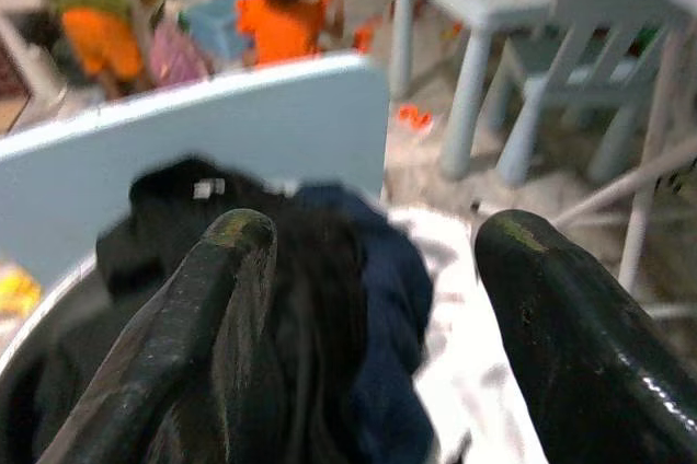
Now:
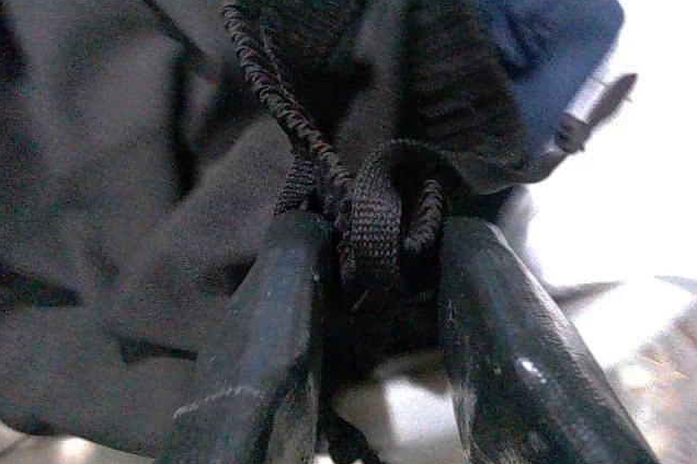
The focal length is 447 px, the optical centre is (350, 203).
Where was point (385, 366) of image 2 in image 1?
out of view
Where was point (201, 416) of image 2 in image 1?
on the gripper
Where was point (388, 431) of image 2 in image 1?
out of view
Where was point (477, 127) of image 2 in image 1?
out of view
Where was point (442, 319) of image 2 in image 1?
on the gripper
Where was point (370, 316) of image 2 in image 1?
out of view
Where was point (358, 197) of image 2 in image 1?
out of view
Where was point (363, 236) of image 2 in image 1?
out of view
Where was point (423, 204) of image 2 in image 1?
out of view
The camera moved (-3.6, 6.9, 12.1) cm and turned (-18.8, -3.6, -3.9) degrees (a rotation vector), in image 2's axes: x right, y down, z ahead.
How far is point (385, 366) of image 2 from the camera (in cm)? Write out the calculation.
Same point in image 1: out of view, so can't triangulate
Estimated depth ≈ 9.1 cm
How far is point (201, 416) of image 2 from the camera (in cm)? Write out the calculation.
Same point in image 1: it moves with the camera, so can't triangulate
Estimated depth ≈ 5.1 cm
